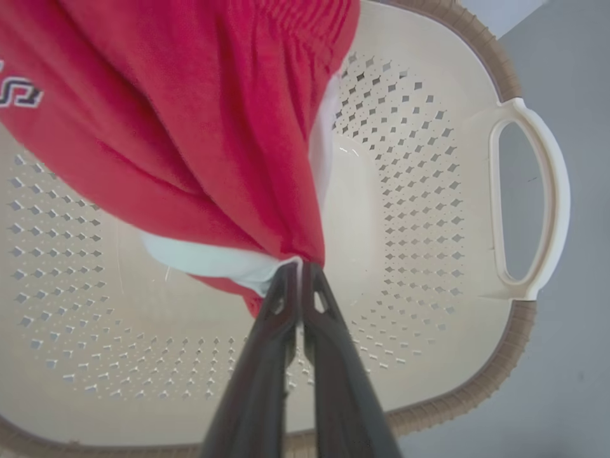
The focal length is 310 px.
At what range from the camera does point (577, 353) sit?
0.40 m

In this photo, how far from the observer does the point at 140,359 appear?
0.23 metres

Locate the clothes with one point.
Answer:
(197,127)

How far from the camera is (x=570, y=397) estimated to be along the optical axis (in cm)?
39.1

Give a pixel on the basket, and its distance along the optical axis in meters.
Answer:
(528,317), 0.158 meters

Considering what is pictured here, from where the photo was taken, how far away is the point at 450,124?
7.58 inches

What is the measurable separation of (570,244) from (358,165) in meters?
0.33

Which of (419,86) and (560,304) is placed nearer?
(419,86)

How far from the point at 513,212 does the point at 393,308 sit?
0.810 ft

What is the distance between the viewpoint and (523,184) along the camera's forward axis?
1.258 feet

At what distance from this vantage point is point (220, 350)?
10.07 inches

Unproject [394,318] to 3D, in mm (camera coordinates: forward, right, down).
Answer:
(234, 67, 67)

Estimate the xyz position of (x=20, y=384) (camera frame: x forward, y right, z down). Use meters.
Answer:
(0.162, -0.158, 0.086)

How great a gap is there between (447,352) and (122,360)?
225 millimetres

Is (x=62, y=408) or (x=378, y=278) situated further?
(x=378, y=278)

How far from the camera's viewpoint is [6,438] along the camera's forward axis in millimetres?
137

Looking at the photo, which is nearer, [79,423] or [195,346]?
[79,423]

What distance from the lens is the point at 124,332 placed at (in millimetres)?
246

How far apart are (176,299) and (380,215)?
0.634 ft
